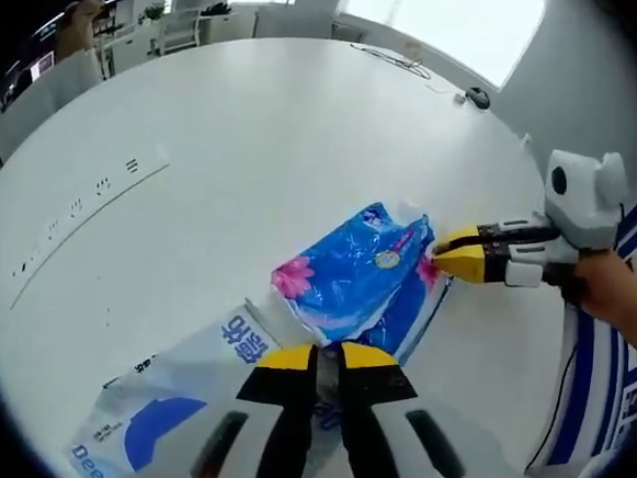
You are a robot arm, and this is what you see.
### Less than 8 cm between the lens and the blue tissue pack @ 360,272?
no

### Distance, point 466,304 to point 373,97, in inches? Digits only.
16.7

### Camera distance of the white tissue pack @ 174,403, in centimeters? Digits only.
8.7

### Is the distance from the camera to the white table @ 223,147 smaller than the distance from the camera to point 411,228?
no

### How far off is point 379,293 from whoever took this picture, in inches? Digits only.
5.8

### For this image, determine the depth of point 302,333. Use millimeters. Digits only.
145

